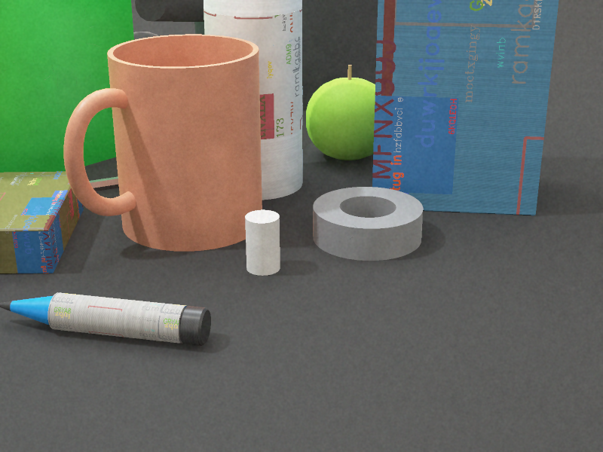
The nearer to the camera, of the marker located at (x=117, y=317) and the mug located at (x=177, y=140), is the marker.
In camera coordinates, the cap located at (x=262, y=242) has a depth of 47.4 cm.
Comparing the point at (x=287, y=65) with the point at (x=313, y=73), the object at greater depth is the point at (x=313, y=73).
